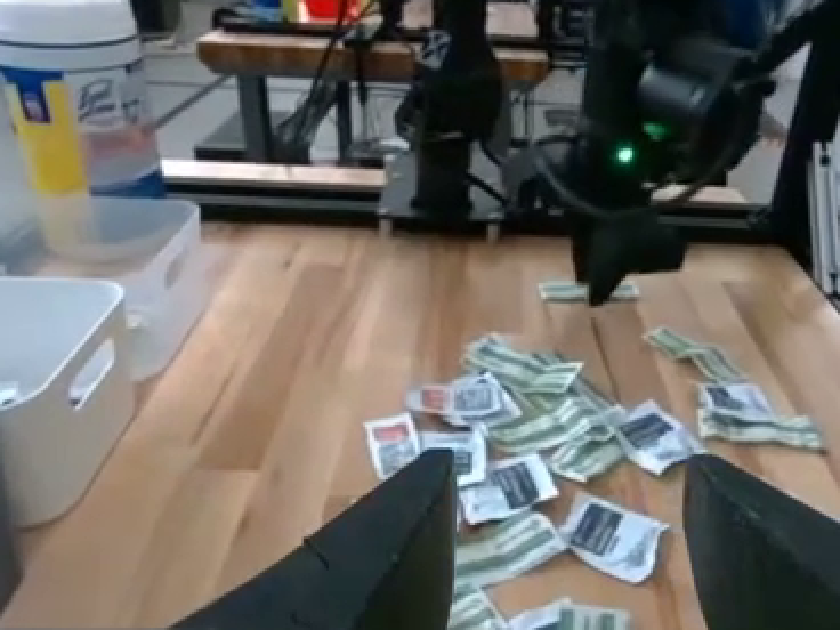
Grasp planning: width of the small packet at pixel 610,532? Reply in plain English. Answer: Just about 5.1 cm.
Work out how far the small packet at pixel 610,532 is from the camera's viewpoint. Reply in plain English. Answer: It's about 40.5 cm away.
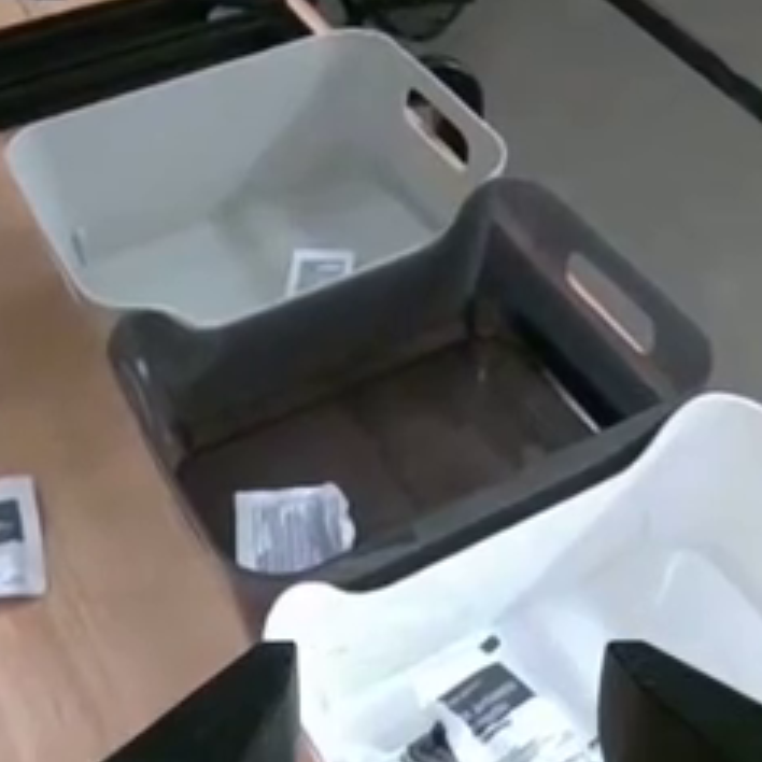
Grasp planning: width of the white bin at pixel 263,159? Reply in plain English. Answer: Just about 9.6 cm.
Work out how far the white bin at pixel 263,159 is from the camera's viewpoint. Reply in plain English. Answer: It's about 53.9 cm away.
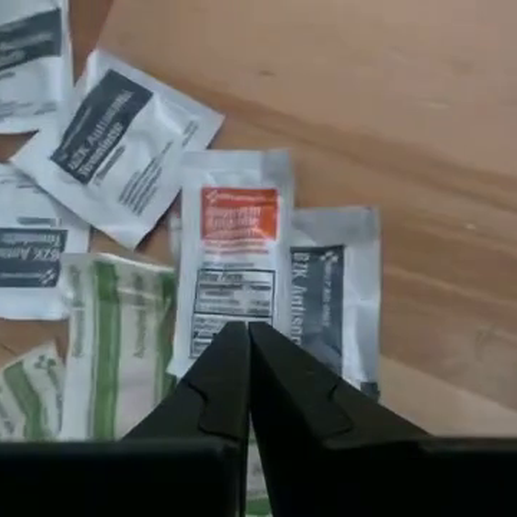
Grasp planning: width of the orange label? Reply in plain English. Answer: Just about 1.4 cm.
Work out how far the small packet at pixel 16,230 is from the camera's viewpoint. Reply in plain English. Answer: It's about 15.2 cm away.
